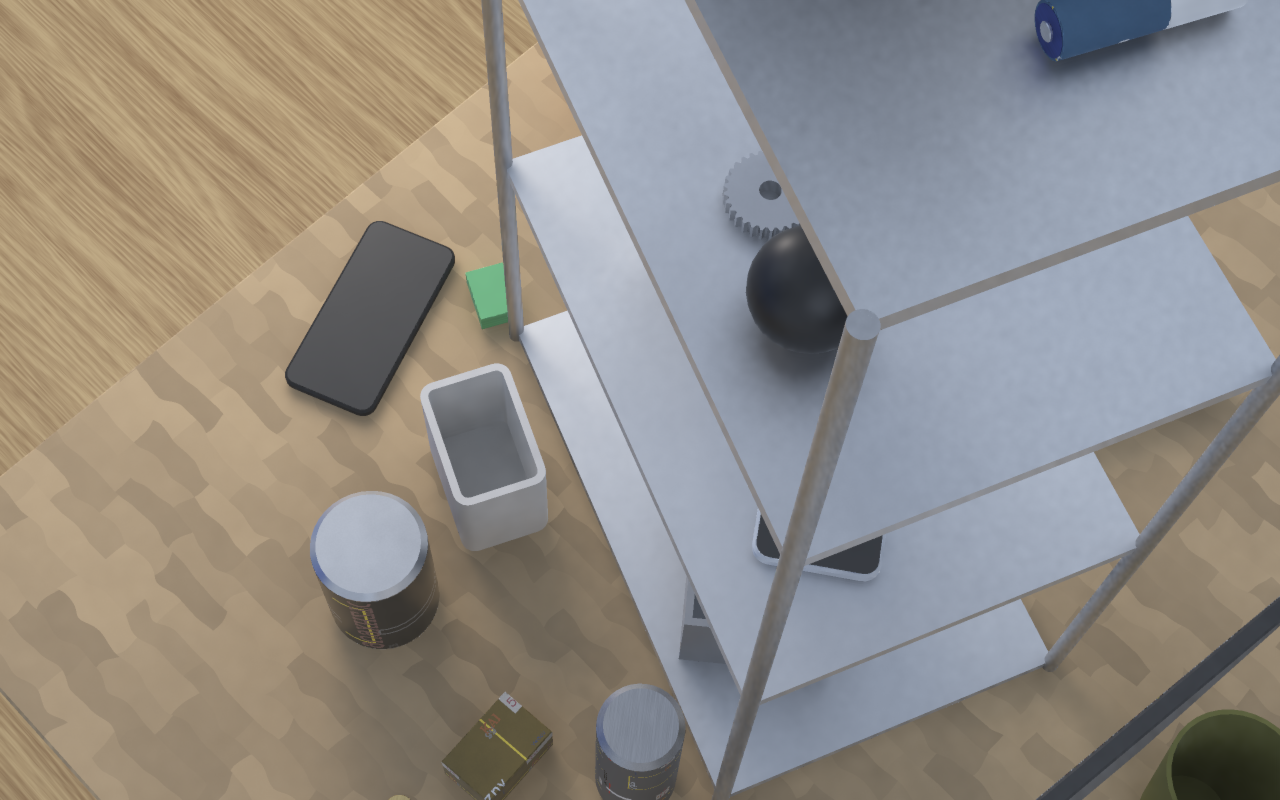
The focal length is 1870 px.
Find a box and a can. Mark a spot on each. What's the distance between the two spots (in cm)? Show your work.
Box: pixel (498, 751), depth ≈ 119.4 cm
Can: pixel (375, 569), depth ≈ 116.3 cm
Offset in the image plane ≈ 14.1 cm
Depth offset = 119.4 - 116.3 = 3.1 cm
Total distance = sqrt(offset in the image plane^2 + depth offset^2) = sqrt(14.1^2 + 3.1^2) = 14.4 cm
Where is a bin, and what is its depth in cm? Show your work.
Position in the image: (486, 456)
Edges: (459, 374), (514, 538)
Apparent size = sqrt((514 - 459)^2 + (538 - 374)^2) = 173 px
Actual size ≈ 12.1 cm
Depth = focal length * actual size / apparent size = 1870 * 12.1 / 173 = 130.8 cm
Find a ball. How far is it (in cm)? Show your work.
Position in the image: (794, 296)
Edges: (763, 245), (818, 352)
Apparent size = sqrt((818 - 763)^2 + (352 - 245)^2) = 120 px
Actual size ≈ 5.2 cm
Depth = focal length * actual size / apparent size = 1870 * 5.2 / 120 = 81.0 cm
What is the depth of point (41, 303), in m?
2.31
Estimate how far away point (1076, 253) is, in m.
0.61
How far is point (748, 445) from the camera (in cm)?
81.8
